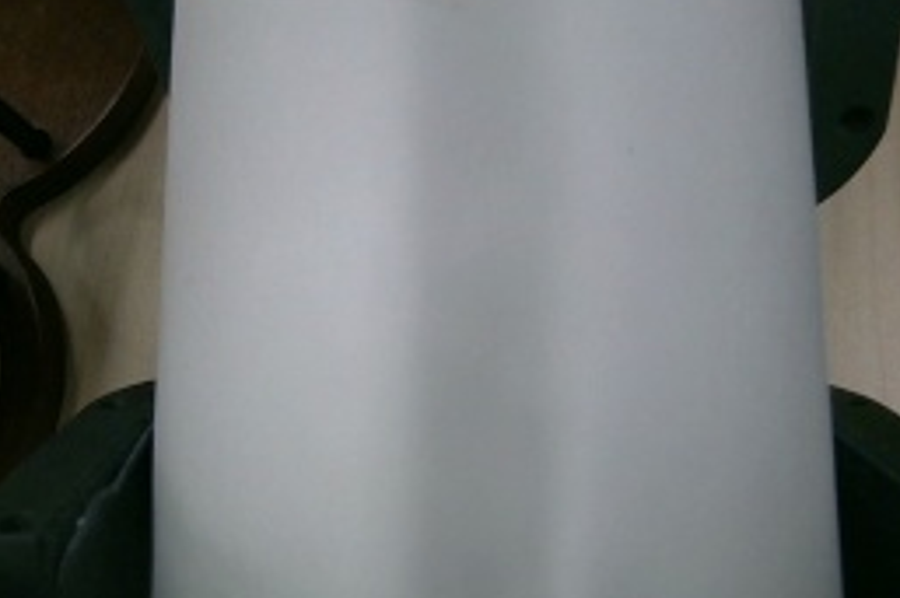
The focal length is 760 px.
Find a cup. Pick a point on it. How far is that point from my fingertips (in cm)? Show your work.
Where the fingertips would meet: pixel (464, 421), depth ≈ 11.4 cm
Cup: pixel (481, 372), depth ≈ 5.6 cm
Ahead = object depth − fingertip depth = 5.6 − 11.4 = -5.8 cm
Right of the fingertips ≈ -0.4 cm
Down from the fingertips ≈ -0.7 cm
Straight-line distance = √(ahead² + right² + down²) = √((-5.8)² + (-0.4)² + (-0.7)²) = 5.9 cm
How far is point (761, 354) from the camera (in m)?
0.060
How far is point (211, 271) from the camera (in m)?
0.064
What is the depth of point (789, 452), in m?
0.063
